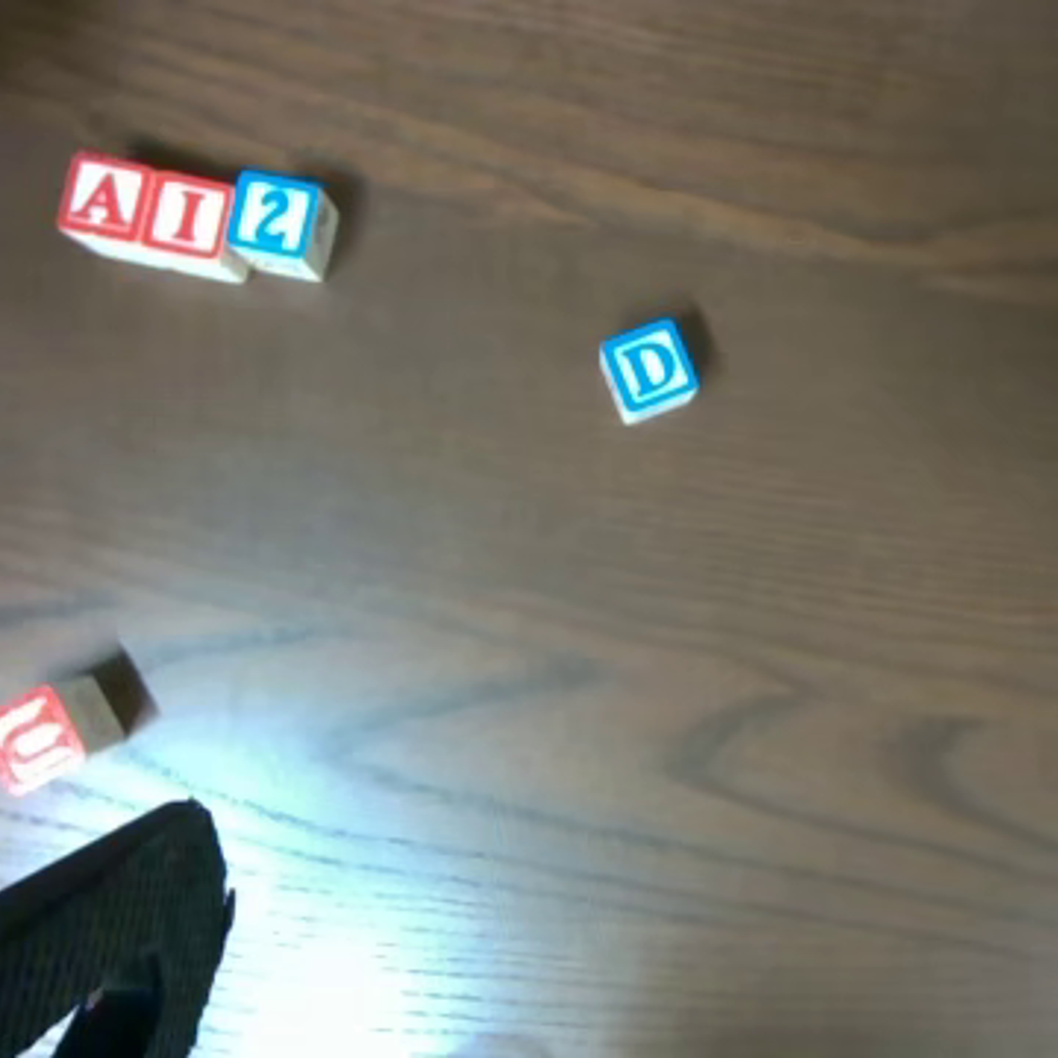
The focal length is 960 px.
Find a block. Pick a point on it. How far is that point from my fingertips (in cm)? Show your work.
Where the fingertips would meet: at (671, 875), depth ≈ 9.5 cm
Block: at (653, 380), depth ≈ 36.5 cm
Forward = object depth - fingertip depth = 36.5 - 9.5 = 27.0 cm
Right of the fingertips ≈ -0.7 cm
Down from the fingertips ≈ -9.0 cm
Total distance = √(forward² + right² + down²) = √(27.0² + (-0.7)² + (-9.0)²) = 28.5 cm
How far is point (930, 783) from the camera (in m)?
0.397
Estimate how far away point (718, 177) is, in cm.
40.0
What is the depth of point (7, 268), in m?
0.374
